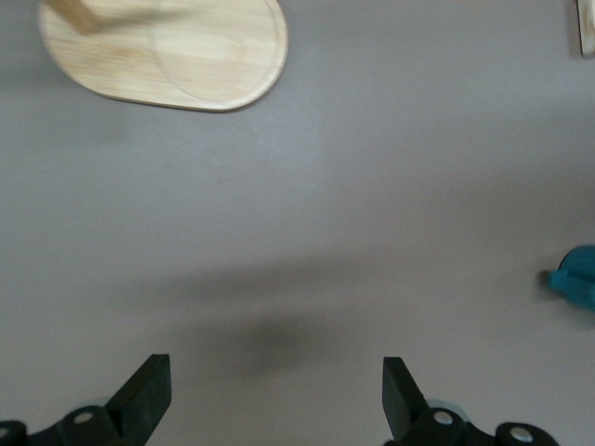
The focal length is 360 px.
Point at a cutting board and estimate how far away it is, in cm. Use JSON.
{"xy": [199, 55], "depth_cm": 33.9}
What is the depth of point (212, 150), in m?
0.355
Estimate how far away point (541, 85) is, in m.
0.392
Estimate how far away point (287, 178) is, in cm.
36.6
